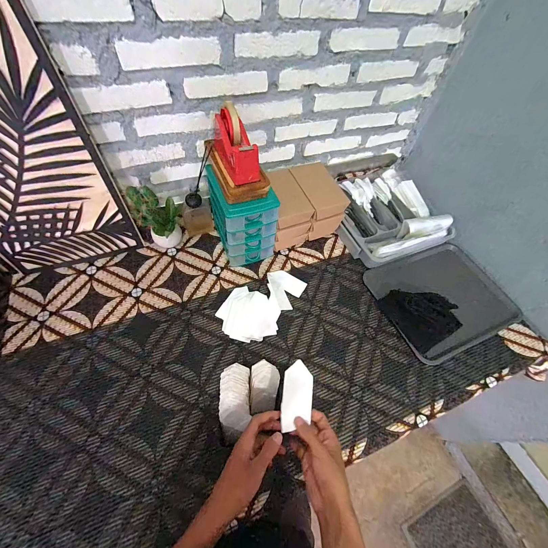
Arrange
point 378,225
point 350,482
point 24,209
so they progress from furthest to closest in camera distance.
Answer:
point 350,482
point 378,225
point 24,209

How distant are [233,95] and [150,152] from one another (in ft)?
0.789

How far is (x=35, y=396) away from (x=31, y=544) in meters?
0.240

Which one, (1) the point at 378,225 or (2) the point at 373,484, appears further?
(2) the point at 373,484

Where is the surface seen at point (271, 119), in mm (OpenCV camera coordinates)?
(-6, -405, 677)

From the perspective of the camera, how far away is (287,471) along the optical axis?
0.493m

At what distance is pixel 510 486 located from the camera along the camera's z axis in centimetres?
119.5

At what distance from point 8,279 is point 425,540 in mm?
1828

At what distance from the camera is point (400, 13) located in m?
0.602

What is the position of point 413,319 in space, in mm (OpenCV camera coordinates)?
(353, 114, 652)

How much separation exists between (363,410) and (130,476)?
18.71 inches

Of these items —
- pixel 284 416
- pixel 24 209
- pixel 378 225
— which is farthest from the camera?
pixel 378 225

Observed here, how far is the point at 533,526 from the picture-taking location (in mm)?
1099

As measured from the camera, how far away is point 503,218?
774 millimetres

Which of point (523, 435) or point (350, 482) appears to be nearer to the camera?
point (523, 435)

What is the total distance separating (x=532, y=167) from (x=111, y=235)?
44.91 inches

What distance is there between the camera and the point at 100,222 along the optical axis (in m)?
0.665

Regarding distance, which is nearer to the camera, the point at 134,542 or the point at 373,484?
the point at 134,542

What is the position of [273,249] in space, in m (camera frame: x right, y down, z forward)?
(-0.003, -0.072, 0.767)

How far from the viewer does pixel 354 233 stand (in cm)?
77.8

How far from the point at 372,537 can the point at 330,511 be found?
1.197 m

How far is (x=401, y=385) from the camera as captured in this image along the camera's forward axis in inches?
23.55

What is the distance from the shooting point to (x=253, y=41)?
1.756 feet
